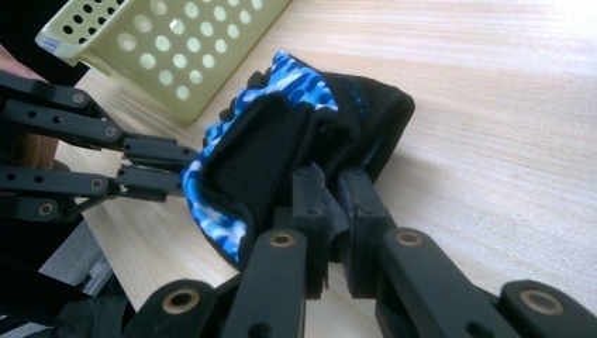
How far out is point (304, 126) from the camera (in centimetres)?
9.7

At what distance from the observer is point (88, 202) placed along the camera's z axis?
0.15 meters

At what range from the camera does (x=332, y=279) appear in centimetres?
12.3

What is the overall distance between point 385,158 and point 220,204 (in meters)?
0.06

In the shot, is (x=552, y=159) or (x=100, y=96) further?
(x=100, y=96)

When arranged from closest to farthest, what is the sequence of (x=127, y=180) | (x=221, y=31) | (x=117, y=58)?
(x=127, y=180) < (x=117, y=58) < (x=221, y=31)

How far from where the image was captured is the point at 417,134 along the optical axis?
0.450ft

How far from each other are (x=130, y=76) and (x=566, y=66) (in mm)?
223

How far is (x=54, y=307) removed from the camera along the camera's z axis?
0.43m

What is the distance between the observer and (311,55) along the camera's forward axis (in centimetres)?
20.5

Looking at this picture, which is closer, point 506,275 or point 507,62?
point 506,275

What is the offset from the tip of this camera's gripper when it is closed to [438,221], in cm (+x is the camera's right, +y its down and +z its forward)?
(4.4, 1.3, 0.2)

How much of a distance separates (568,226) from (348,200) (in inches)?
2.86

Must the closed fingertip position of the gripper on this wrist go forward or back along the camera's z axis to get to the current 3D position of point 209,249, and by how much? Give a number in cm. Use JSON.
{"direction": "forward", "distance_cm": 5.1}

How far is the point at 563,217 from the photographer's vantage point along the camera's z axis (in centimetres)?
9.6

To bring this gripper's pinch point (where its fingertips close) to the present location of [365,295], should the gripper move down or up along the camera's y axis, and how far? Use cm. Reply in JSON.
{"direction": "down", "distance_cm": 2.5}

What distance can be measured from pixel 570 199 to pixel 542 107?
0.126 feet

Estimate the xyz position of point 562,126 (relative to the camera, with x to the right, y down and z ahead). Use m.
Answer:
(0.096, -0.016, 0.110)

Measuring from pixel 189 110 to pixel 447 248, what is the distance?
0.19 metres

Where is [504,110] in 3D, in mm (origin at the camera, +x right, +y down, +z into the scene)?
(84, -24, 123)

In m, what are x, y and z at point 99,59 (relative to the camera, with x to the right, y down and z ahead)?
(-0.117, -0.064, 0.178)

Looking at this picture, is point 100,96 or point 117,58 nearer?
point 117,58

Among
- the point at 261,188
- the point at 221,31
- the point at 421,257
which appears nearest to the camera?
the point at 421,257

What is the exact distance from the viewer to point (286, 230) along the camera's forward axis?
7.2cm

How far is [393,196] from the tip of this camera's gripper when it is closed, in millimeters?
35

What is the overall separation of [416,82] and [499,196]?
0.229ft

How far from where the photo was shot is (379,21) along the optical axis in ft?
0.62
